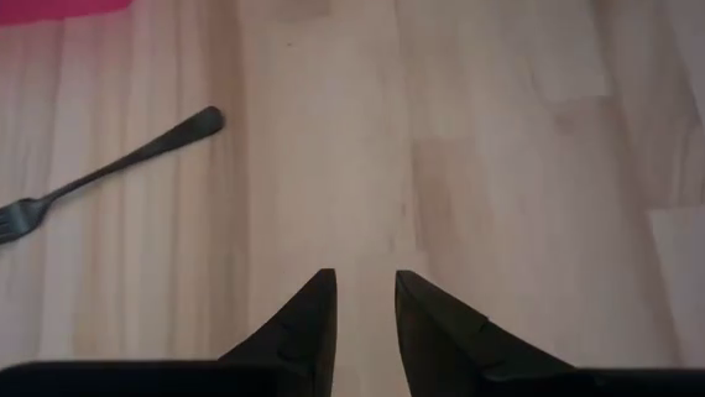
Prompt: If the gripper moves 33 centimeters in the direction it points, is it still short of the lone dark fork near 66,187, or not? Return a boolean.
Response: false

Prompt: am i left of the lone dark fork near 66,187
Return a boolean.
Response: false

